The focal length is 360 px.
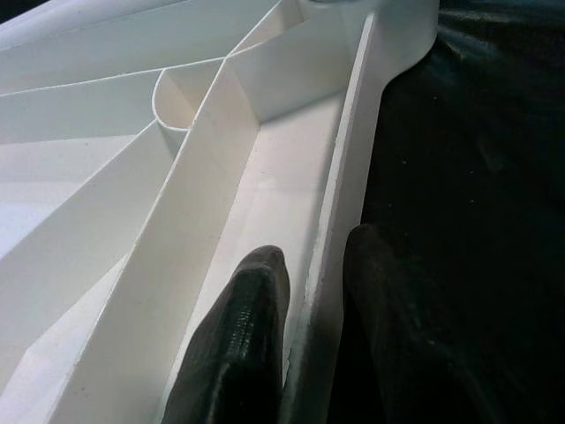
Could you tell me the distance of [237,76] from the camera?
0.17 m

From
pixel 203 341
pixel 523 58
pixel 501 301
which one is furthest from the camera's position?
pixel 523 58

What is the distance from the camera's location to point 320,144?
0.518 feet

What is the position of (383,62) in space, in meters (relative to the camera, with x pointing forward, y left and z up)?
(0.146, -0.040, 0.061)

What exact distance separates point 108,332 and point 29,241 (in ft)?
0.20

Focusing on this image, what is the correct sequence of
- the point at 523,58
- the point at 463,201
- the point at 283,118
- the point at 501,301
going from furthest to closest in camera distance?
the point at 283,118 → the point at 523,58 → the point at 463,201 → the point at 501,301

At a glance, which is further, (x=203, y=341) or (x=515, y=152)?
(x=515, y=152)

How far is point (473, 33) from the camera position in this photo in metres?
0.16

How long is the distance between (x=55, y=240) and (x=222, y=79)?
94 mm

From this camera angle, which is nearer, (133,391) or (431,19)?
(133,391)

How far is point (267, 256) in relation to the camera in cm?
8.7

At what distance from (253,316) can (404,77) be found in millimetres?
130

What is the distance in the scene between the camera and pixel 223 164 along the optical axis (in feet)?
0.51

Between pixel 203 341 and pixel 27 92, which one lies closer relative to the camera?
pixel 203 341

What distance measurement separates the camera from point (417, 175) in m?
0.13

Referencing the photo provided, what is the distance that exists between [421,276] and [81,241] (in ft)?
0.44

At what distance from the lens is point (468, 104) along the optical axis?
0.451 feet

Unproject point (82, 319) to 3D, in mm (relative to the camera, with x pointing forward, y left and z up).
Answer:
(144, 82, -43)

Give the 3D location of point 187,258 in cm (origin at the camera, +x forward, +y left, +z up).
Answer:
(12.9, 3.5, -1.7)

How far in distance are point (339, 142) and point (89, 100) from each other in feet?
0.54

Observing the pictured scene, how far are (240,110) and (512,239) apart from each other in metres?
0.12

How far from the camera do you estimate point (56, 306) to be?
0.14m

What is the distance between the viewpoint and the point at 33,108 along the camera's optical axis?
0.717 feet
